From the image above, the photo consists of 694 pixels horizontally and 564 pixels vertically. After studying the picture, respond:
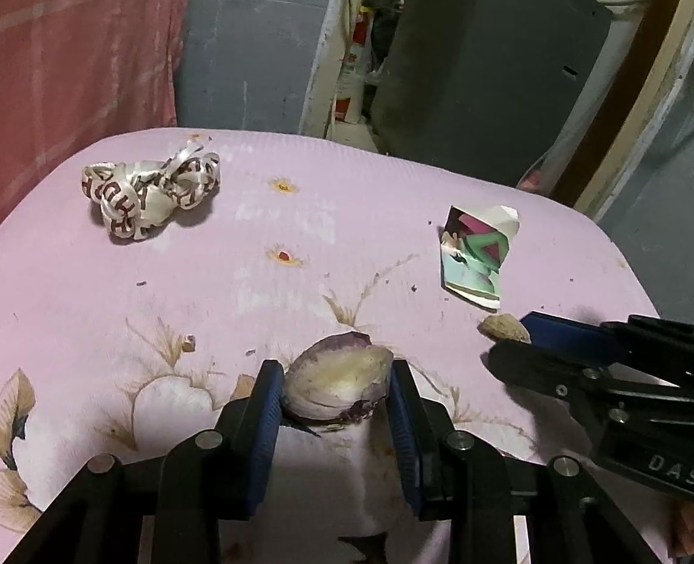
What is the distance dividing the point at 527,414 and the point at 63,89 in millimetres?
325

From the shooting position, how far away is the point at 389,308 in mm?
158

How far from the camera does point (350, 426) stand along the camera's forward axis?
0.11m

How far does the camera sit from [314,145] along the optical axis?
22.9 centimetres

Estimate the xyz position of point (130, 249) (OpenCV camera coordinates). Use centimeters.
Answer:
(-9.0, -1.3, 13.1)

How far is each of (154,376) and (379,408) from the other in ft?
0.24

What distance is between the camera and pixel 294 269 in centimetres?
15.3

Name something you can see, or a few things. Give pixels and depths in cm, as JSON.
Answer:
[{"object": "crumpled printed wrapper", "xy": [150, 192], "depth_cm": 12.9}, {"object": "pink flowered tabletop", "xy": [91, 306], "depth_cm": 10.9}, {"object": "grey cabinet", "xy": [482, 56], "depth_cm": 78.8}]

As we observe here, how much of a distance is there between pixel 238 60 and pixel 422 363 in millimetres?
516

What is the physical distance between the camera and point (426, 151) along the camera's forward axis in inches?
40.73

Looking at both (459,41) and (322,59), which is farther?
(459,41)

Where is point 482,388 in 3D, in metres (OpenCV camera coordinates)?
(0.056, 0.044, 0.139)

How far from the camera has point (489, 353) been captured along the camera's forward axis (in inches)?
5.88

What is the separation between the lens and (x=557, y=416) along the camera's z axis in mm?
135

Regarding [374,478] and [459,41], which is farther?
[459,41]

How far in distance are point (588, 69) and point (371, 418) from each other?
126.1 cm

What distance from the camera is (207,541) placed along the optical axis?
0.05m

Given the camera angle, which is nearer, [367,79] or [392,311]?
[392,311]
